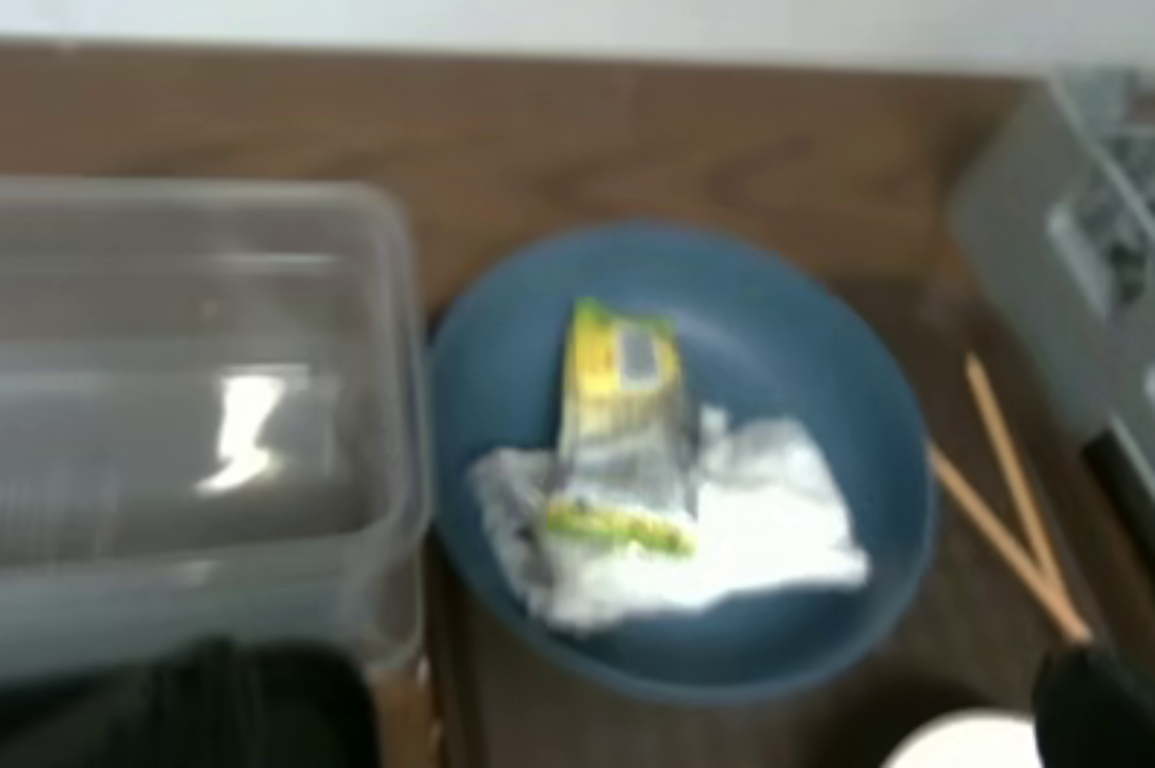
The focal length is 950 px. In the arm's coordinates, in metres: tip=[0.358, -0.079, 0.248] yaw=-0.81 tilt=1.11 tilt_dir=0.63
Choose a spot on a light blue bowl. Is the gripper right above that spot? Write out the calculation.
Light blue bowl: at (786, 356)
Going straight down, the gripper lands: below the image
Gap right in the image ≈ 0.121 m
Gap up in the image ≈ 0.223 m
Image right, in the arm's axes = (cos(yaw), sin(yaw)) = (cos(-0.81), sin(-0.81)) = (0.689, -0.724)
Image up, in the arm's axes = (-sin(yaw), cos(yaw)) = (0.724, 0.689)
Move = gap right * image right + gap up * image up = 0.121 * (0.689, -0.724) + 0.223 * (0.724, 0.689) = (0.245, 0.066) m
New position = tip + move = (0.358, -0.079) + (0.245, 0.066) = (0.603, -0.013) m
Distance to move = sqrt(0.245^2 + 0.066^2) = 0.254 m
Lined up (within 0.02 m)? 0.254 >= 0.02, so no
